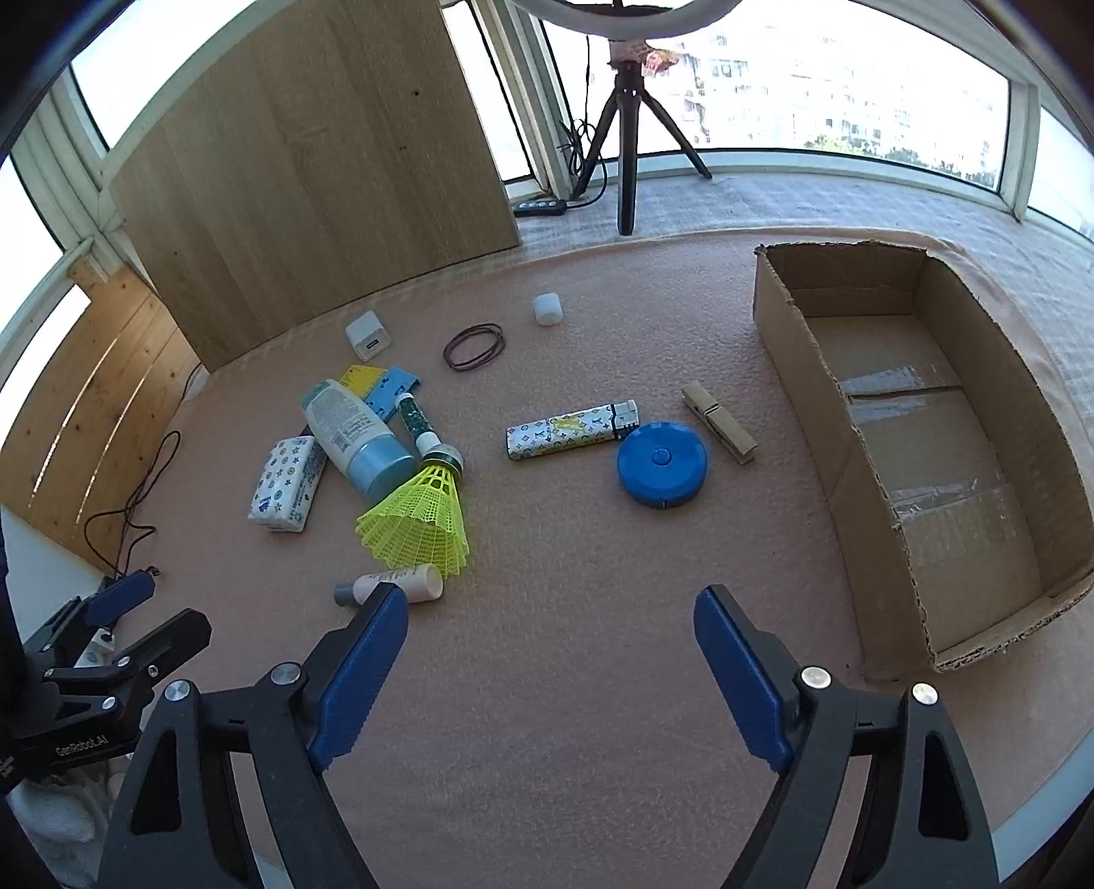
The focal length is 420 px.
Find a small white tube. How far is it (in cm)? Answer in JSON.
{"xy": [423, 585], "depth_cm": 21.6}
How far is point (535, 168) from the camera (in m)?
0.440
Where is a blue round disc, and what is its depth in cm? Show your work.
Position in the image: (662, 458)
Edges: (617, 465), (706, 465)
Size in the image = 706 - 617 = 89 px
Physical size ≈ 4.9 cm
Distance = focal length * physical size / size in the image = 420 * 4.9 / 89 = 23.1 cm
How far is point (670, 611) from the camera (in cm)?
19.4
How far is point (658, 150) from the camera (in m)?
0.434
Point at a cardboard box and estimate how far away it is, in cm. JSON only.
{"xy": [883, 362], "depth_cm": 22.0}
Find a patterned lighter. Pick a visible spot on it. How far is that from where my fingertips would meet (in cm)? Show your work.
Where the fingertips would meet: at (552, 590), depth ≈ 12.9 cm
Patterned lighter: at (609, 421), depth ≈ 24.7 cm
Forward = object depth - fingertip depth = 24.7 - 12.9 = 11.8 cm
Right of the fingertips ≈ 3.5 cm
Down from the fingertips ≈ -6.8 cm
Straight-line distance = sqrt(forward^2 + right^2 + down^2) = sqrt(11.8^2 + 3.5^2 + (-6.8)^2) = 14.1 cm
